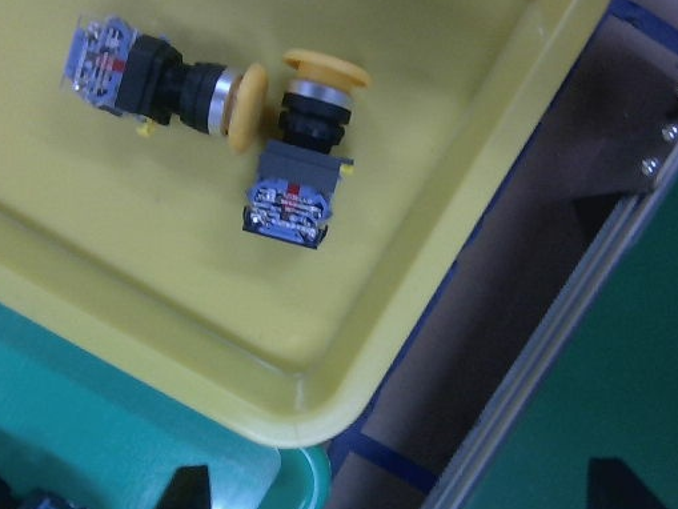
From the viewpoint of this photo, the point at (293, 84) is 246 mm away.
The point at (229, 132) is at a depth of 248 mm.
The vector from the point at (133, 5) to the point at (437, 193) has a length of 155 mm.
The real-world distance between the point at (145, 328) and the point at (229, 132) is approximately 89 mm.
